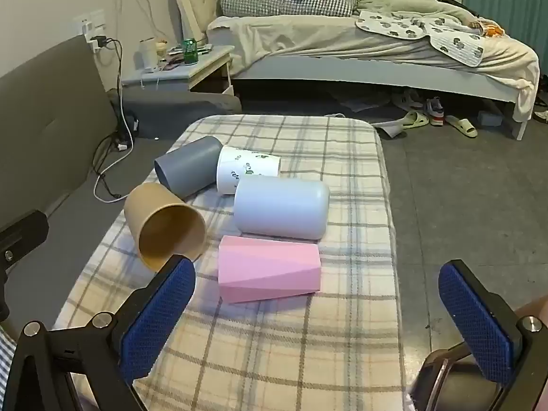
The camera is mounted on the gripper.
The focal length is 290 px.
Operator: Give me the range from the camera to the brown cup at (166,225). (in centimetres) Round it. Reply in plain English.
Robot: In this image, the depth of the brown cup at (166,225) is roughly 35 centimetres.
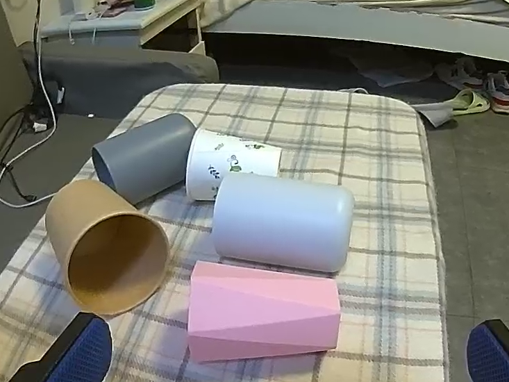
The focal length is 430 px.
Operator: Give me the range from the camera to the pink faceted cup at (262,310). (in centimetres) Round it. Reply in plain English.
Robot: In this image, the depth of the pink faceted cup at (262,310) is roughly 26 centimetres.
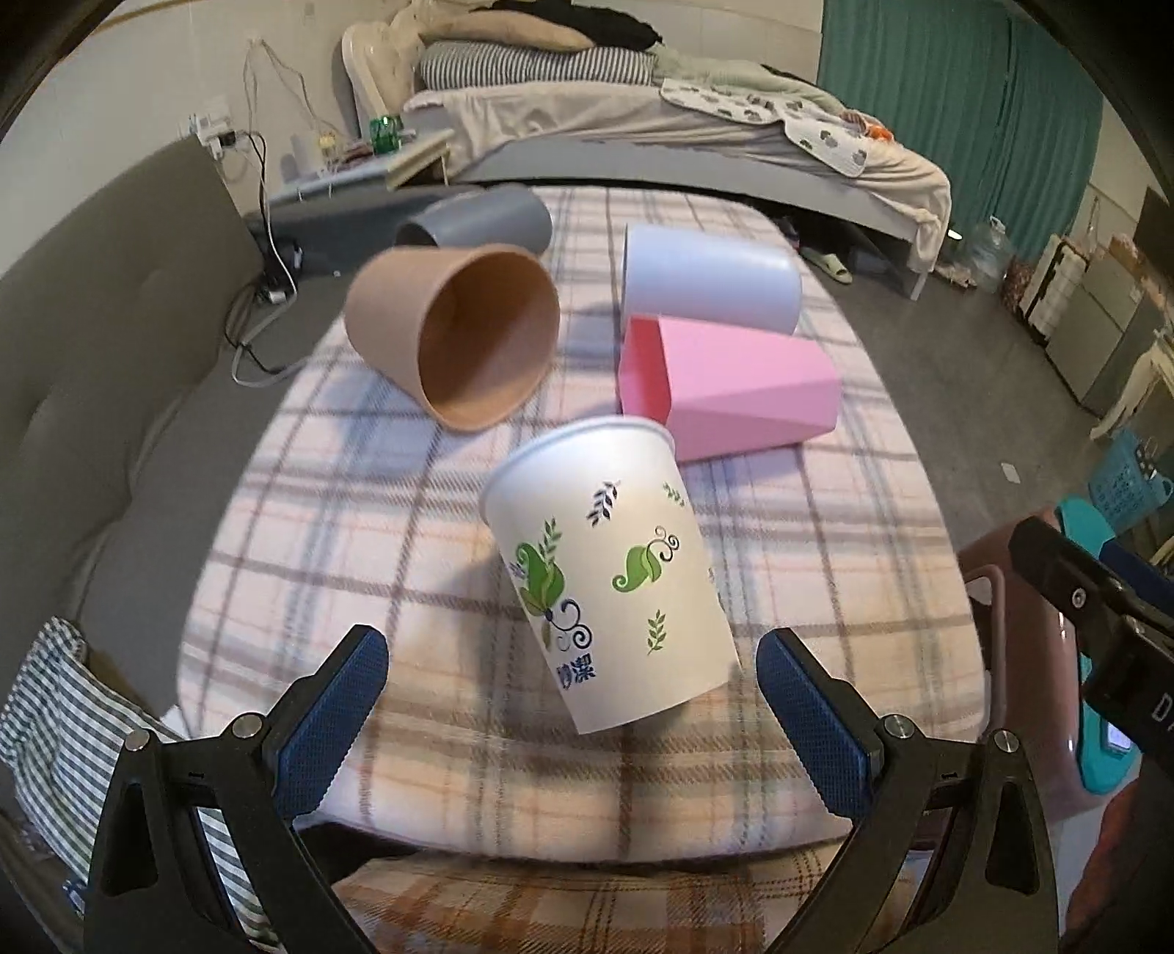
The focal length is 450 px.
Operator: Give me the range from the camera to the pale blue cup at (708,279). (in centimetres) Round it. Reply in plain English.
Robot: In this image, the depth of the pale blue cup at (708,279) is roughly 21 centimetres.
